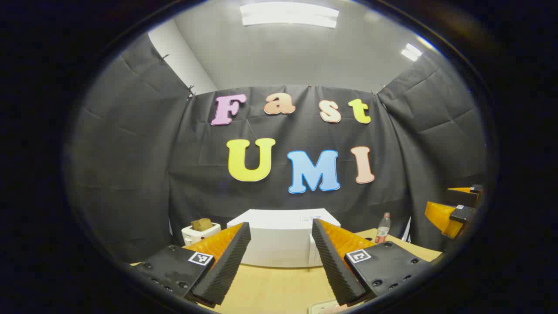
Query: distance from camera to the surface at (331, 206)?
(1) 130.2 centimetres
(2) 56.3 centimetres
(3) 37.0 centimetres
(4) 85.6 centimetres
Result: (4) 85.6 centimetres
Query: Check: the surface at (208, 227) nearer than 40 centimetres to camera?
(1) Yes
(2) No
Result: (2) No
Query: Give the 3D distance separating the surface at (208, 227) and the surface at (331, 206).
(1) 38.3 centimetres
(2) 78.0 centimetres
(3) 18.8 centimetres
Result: (2) 78.0 centimetres
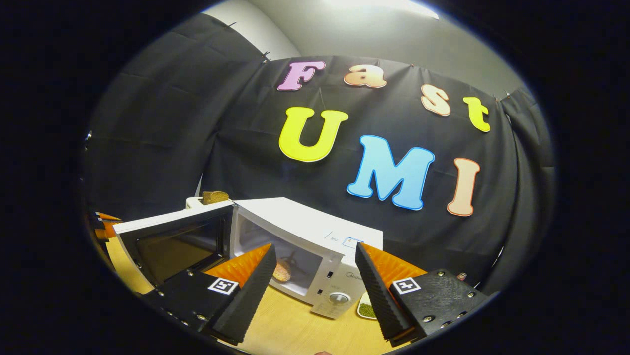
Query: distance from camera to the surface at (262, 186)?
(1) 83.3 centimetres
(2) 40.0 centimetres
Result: (1) 83.3 centimetres
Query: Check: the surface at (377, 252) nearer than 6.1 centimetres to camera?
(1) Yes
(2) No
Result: (2) No
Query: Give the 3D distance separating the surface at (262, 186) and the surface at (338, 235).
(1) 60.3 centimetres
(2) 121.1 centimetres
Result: (1) 60.3 centimetres
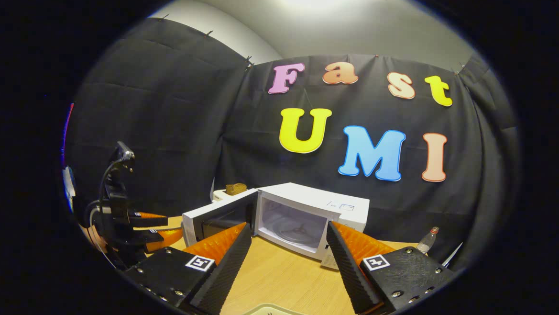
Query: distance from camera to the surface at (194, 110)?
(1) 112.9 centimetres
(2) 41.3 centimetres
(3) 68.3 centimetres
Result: (1) 112.9 centimetres
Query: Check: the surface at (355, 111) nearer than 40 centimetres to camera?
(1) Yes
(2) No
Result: (2) No
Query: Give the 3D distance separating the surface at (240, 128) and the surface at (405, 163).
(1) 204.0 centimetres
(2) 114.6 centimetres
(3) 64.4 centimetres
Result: (2) 114.6 centimetres
